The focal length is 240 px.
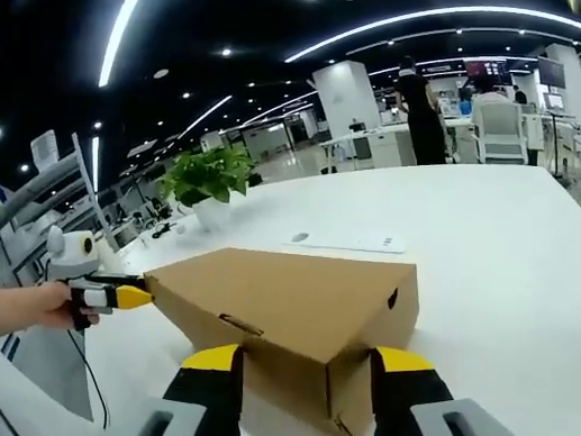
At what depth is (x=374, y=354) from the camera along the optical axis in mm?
89

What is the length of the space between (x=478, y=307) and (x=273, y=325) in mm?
255

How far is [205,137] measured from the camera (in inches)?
214.22

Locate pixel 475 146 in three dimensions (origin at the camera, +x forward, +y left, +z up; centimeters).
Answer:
(182.8, -190.3, 81.5)

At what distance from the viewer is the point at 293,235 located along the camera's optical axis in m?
0.58

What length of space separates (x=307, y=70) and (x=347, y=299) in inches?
231.12

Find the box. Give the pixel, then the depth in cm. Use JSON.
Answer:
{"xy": [282, 288], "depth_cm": 16.0}

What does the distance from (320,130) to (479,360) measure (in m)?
6.22

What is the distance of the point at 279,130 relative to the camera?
584.8 cm

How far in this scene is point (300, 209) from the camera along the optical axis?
761mm

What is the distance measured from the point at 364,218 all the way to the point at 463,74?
665.2cm

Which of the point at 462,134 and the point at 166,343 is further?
the point at 462,134

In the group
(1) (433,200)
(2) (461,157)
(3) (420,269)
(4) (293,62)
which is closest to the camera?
(3) (420,269)

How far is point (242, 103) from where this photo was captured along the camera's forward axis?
547.8 centimetres

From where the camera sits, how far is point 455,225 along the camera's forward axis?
378 mm

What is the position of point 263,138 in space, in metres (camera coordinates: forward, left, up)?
(5.784, 0.692, 2.031)

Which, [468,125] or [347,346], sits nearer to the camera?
[347,346]

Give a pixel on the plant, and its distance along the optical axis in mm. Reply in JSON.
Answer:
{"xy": [209, 176], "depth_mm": 779}

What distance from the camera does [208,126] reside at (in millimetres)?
5423
